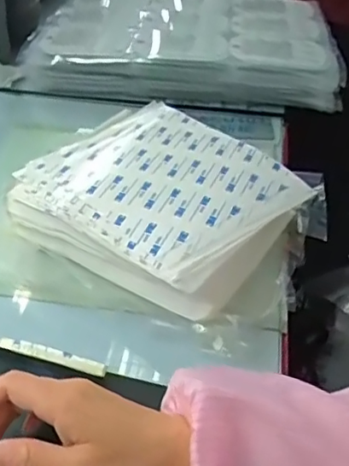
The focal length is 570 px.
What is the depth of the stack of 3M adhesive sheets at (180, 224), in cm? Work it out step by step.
Opposite edges: (31, 160), (254, 271)
Physical span ≈ 23.7 cm
Span in pixels = √((254 − 31)² + (271 − 160)²) = 249 px
Depth = focal length × physical span / span in pixels = 570 × 23.7 / 249 = 54.3 cm
